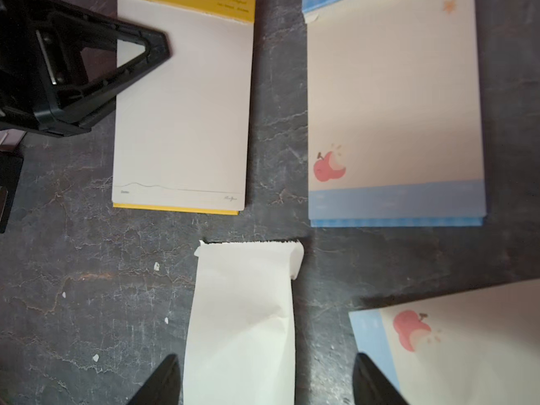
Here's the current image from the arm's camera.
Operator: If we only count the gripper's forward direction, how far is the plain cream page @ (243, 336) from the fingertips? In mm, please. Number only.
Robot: 81
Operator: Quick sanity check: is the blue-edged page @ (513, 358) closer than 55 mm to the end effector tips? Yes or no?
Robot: no
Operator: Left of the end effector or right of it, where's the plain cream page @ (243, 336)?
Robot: left
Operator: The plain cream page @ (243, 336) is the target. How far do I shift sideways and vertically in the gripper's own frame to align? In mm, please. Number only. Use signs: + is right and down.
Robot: [-15, 76]
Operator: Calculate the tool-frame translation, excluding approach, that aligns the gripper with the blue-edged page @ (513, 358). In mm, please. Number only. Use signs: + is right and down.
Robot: [120, 29]
